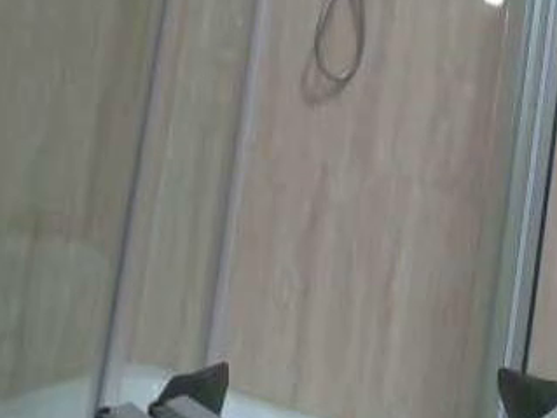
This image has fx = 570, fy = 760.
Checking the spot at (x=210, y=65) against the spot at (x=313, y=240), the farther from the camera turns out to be the spot at (x=313, y=240).
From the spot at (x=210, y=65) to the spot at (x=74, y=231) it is 169 millimeters.
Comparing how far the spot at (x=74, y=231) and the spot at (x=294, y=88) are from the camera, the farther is the spot at (x=294, y=88).
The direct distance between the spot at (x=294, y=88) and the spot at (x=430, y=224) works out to 374 millimeters.
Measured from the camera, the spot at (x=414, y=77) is 1219 millimeters away.
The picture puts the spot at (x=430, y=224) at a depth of 1182 millimeters.
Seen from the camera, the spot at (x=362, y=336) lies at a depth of 1187 millimeters.
